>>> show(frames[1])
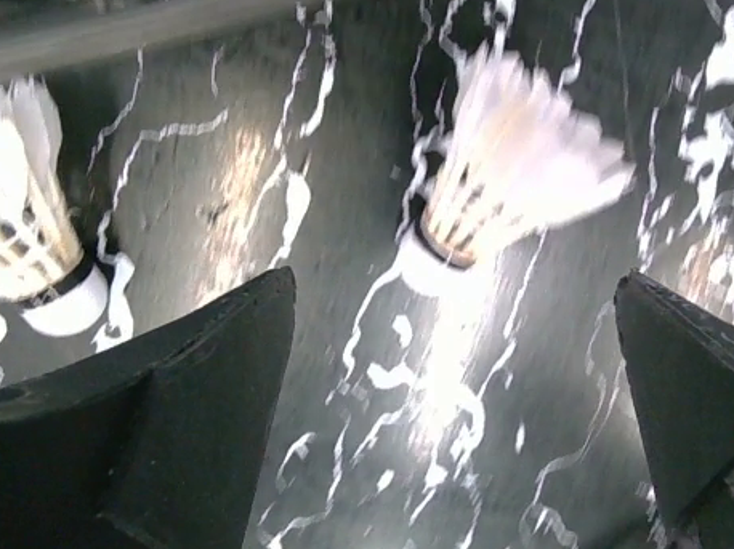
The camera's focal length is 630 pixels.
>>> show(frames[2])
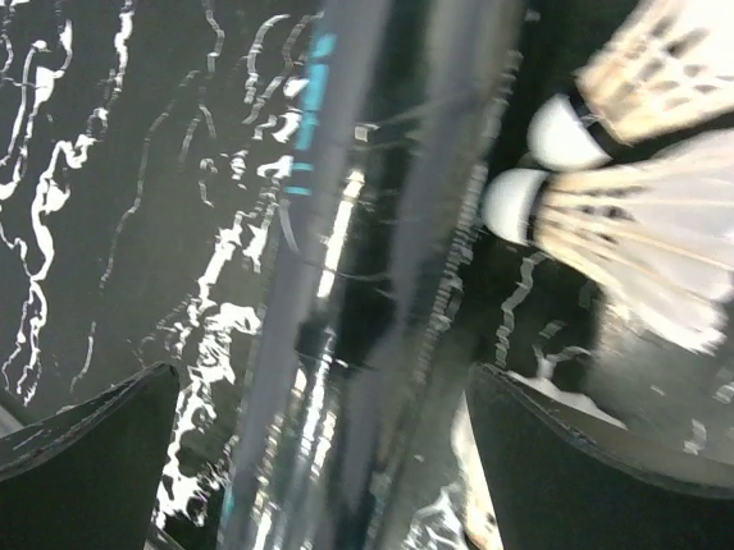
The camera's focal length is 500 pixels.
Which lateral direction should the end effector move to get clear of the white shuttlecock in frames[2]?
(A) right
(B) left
B
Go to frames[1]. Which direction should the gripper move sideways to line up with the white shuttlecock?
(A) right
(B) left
B
